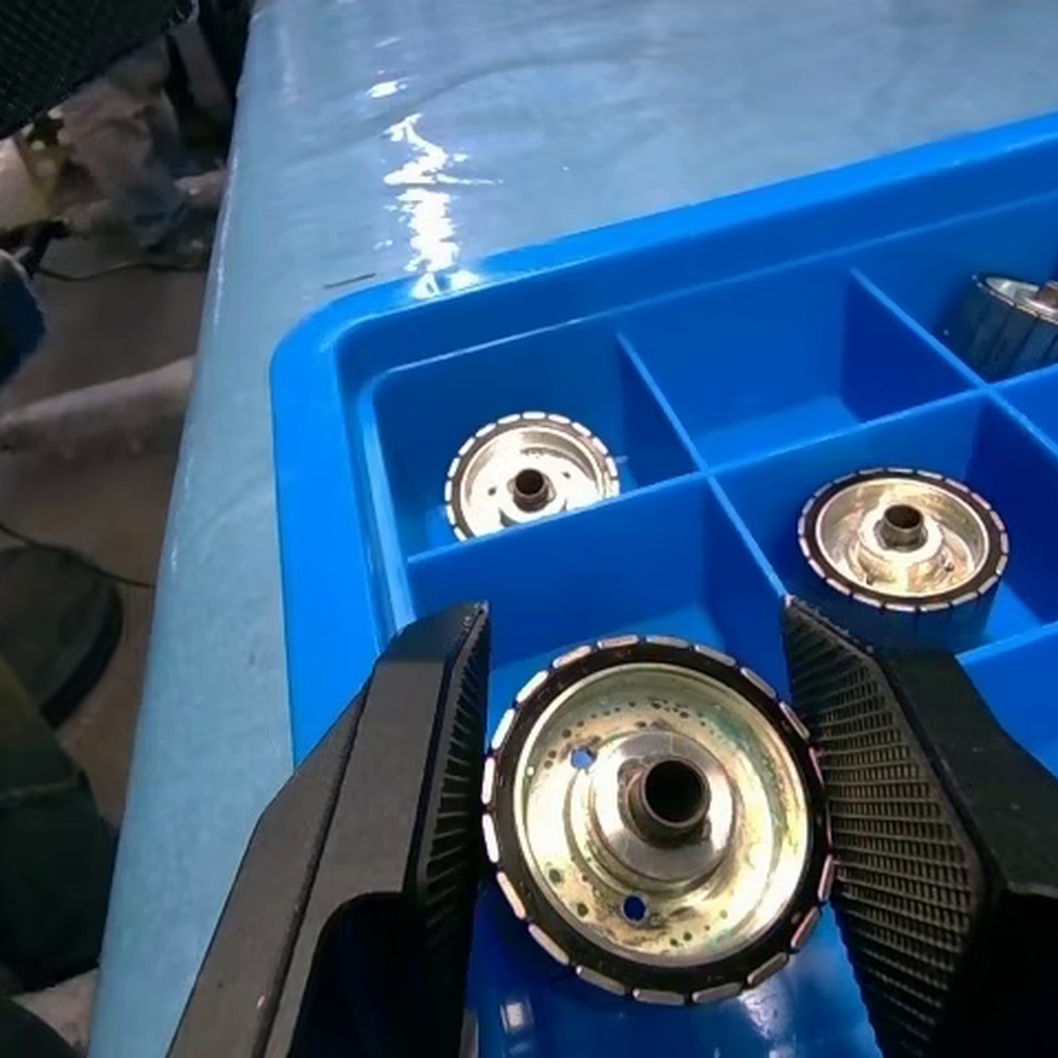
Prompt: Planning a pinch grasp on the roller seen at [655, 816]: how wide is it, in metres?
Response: 0.036 m

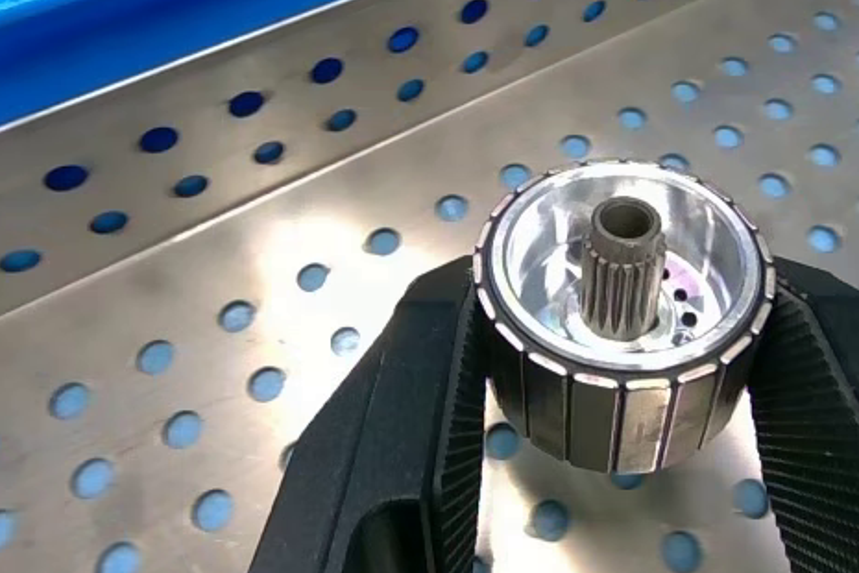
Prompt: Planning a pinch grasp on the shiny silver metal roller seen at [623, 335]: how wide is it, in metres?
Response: 0.031 m

